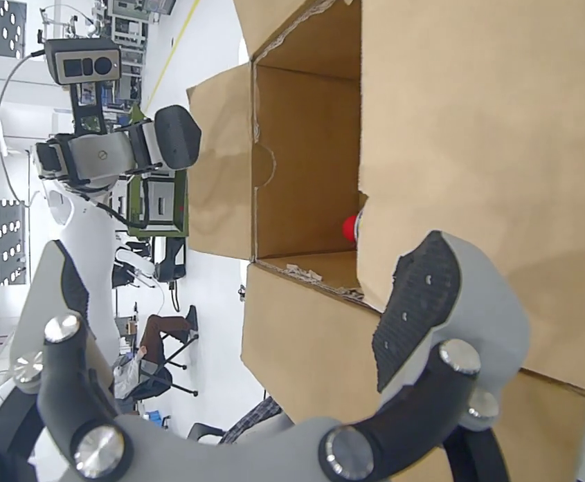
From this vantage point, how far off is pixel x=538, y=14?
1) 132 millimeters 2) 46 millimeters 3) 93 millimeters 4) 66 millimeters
1
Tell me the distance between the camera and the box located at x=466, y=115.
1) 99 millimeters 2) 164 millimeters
2
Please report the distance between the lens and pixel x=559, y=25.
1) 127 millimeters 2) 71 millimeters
1
